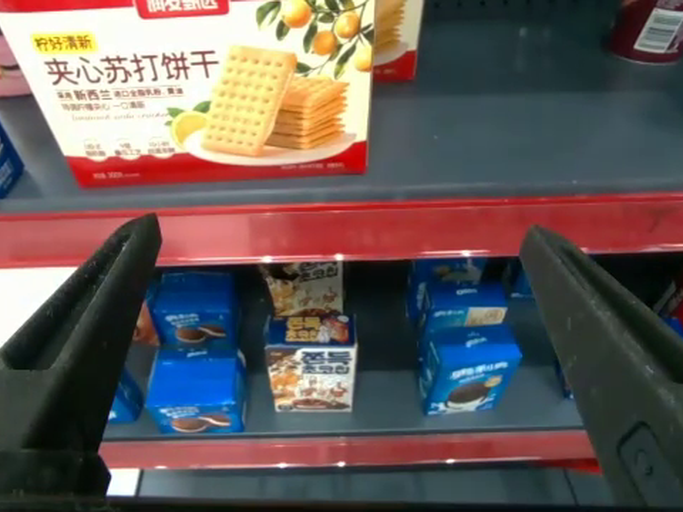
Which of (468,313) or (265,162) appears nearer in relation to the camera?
(265,162)

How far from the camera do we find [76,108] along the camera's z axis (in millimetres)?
270

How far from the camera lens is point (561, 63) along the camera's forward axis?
436 millimetres

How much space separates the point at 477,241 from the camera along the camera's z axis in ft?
1.072

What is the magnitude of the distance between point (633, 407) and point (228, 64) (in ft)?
0.812

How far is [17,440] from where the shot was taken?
6.4 centimetres

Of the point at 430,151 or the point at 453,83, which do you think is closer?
the point at 430,151

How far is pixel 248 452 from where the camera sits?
674 mm

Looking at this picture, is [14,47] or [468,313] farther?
[468,313]

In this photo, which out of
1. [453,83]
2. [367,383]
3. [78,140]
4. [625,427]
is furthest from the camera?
[367,383]

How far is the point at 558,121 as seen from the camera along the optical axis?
1.222ft

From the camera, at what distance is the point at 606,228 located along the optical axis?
32.5 centimetres

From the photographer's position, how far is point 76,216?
30.4cm

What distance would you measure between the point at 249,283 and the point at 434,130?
52.8 centimetres

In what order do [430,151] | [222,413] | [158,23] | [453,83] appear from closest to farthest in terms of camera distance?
[158,23] < [430,151] < [453,83] < [222,413]

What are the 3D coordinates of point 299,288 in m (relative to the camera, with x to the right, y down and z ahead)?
(-0.066, 0.050, 0.714)

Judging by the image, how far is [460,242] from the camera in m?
0.326

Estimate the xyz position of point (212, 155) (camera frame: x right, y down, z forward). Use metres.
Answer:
(-0.086, -0.066, 0.303)

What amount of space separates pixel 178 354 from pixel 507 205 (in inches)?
18.80

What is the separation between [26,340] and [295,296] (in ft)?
2.136

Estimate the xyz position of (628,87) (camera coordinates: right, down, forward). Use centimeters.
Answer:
(23.7, -14.0, 40.7)

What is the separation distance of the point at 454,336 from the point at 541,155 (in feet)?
1.074

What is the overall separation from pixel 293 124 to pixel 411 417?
0.526 metres
